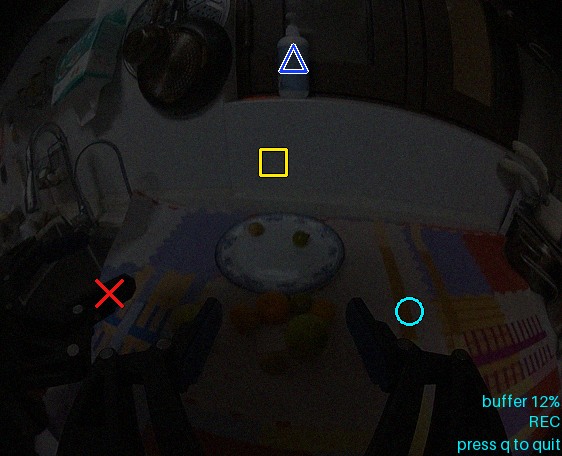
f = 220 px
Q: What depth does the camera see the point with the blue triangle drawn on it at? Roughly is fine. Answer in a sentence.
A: The point with the blue triangle drawn on it has a depth from the camera of 282 mm.
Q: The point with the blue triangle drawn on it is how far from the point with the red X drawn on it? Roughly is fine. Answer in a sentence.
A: The distance separating the point with the red X drawn on it and the point with the blue triangle drawn on it is roughly 420 mm.
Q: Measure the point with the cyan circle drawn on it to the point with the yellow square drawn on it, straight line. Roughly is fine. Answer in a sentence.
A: As the crow flies, the point with the cyan circle drawn on it to the point with the yellow square drawn on it is 359 mm.
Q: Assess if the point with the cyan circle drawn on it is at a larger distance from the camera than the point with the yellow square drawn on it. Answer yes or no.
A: No
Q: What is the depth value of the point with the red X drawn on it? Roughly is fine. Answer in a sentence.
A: The range from the camera to the point with the red X drawn on it is 95 mm.
